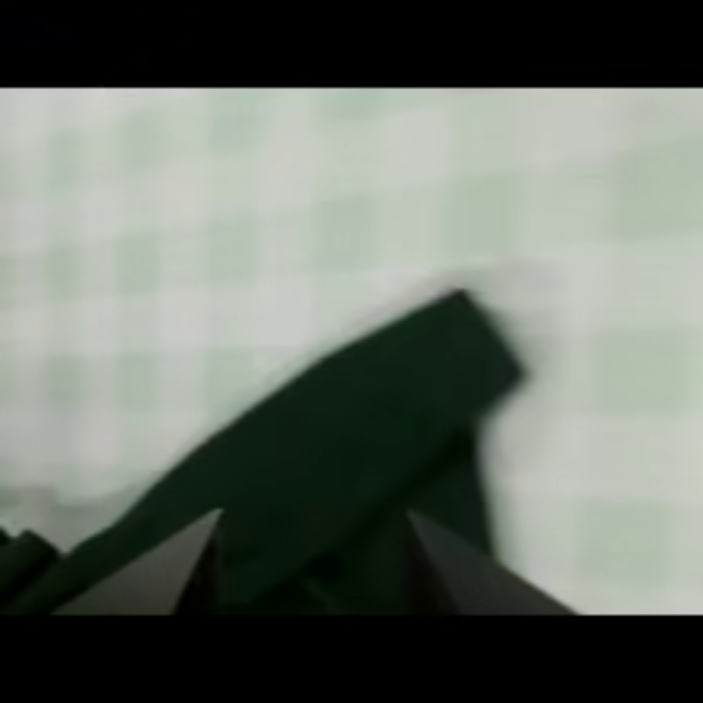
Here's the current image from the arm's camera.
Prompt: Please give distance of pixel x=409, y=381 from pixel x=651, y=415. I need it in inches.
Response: 4.3 in

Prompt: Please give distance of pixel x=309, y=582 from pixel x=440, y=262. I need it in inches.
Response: 7.2 in

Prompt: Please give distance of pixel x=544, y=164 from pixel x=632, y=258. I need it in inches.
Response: 2.2 in

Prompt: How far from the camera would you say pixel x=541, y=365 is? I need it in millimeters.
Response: 332 mm

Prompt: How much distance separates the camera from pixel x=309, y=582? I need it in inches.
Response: 15.4 in

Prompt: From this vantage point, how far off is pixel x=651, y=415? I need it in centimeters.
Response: 30.9 cm

